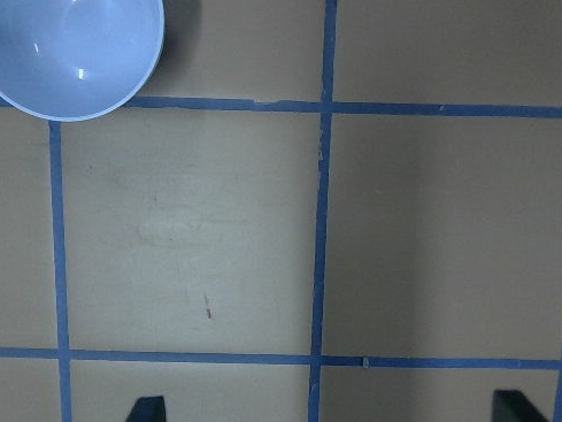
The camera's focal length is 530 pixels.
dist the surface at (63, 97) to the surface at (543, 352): 48.6 cm
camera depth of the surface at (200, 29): 45.7 cm
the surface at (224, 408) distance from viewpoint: 51.7 cm
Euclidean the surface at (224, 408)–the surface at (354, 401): 12.6 cm
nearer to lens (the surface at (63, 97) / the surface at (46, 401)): the surface at (63, 97)
